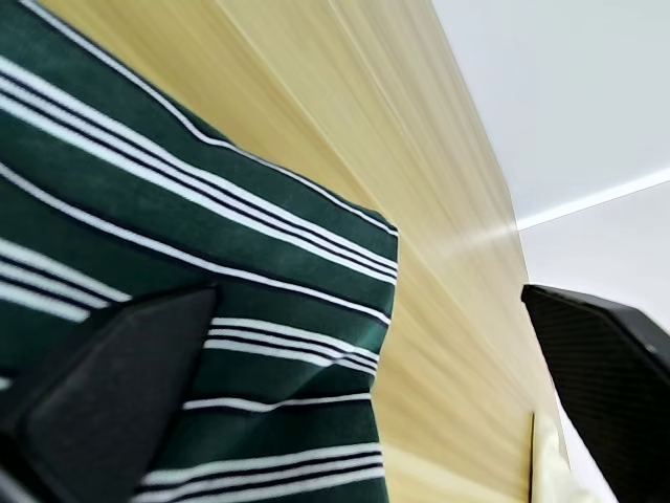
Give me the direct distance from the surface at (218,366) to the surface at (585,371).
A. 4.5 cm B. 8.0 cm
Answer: B. 8.0 cm
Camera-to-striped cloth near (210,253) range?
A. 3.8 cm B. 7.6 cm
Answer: B. 7.6 cm
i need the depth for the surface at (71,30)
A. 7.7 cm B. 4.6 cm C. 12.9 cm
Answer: A. 7.7 cm
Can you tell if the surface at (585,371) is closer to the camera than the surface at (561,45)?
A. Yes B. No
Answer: A. Yes
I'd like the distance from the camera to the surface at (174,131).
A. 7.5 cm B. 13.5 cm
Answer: A. 7.5 cm
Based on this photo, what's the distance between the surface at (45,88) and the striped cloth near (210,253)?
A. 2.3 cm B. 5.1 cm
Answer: B. 5.1 cm
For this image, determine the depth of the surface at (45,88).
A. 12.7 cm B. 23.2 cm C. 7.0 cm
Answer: C. 7.0 cm
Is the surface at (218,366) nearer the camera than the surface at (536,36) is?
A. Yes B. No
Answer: A. Yes
